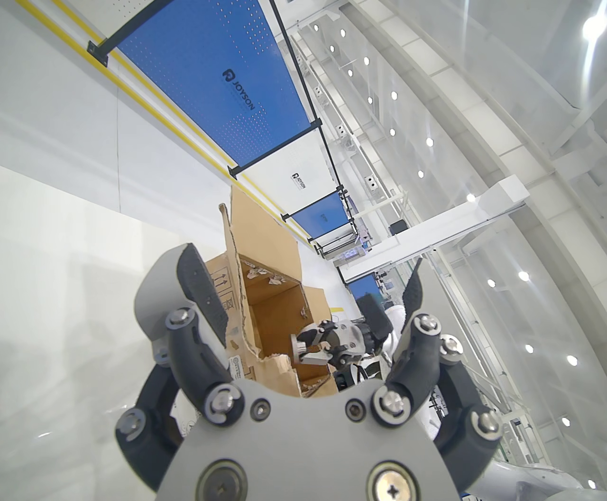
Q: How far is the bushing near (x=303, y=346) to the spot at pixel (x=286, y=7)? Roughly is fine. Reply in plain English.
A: In the real scene, the bushing near (x=303, y=346) and the spot at pixel (x=286, y=7) are separated by 7.9 metres, point to point.
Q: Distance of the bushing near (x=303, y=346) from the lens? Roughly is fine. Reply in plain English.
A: From the viewpoint of this photo, the bushing near (x=303, y=346) is 0.4 metres away.
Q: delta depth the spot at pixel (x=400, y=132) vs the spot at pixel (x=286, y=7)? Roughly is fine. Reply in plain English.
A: The spot at pixel (x=400, y=132) is more remote from the camera than the spot at pixel (x=286, y=7) by 1.6 metres.
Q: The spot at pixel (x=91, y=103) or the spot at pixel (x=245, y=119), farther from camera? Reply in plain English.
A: Seen from the camera, of the spot at pixel (x=91, y=103) and the spot at pixel (x=245, y=119) the further one is the spot at pixel (x=245, y=119).
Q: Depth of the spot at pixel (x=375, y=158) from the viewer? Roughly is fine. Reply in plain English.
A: Looking through the camera, the spot at pixel (x=375, y=158) is about 7.2 metres away.
